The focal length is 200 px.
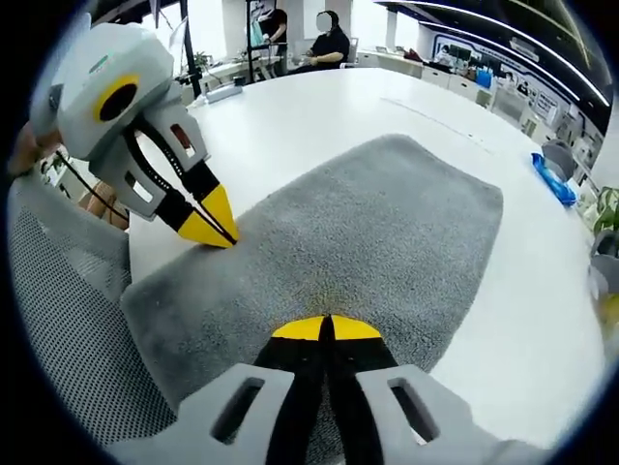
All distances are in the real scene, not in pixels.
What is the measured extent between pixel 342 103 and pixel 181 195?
1.240 ft

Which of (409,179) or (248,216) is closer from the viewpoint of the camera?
(248,216)

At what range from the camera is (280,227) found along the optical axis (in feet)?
0.550

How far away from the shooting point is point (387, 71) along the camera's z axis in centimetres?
81.1

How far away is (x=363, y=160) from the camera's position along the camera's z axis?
0.754 ft

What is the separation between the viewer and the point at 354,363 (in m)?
0.063

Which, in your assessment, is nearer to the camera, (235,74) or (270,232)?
(270,232)

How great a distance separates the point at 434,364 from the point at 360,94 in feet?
1.772

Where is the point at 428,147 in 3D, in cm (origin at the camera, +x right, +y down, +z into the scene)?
(16.3, -11.7, 26.3)

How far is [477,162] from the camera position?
0.824ft

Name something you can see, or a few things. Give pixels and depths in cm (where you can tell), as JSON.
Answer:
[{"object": "towel", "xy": [387, 232], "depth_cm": 16.1}, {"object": "chair", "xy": [68, 329]}]

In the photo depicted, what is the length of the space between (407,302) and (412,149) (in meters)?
0.217

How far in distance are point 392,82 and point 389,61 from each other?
2.486 metres

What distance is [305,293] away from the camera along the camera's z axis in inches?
5.14

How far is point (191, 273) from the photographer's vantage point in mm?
139

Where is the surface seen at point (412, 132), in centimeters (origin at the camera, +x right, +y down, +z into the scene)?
(15.3, -15.6, 29.4)

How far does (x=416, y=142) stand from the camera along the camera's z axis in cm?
26.8

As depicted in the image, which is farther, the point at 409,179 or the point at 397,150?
the point at 397,150
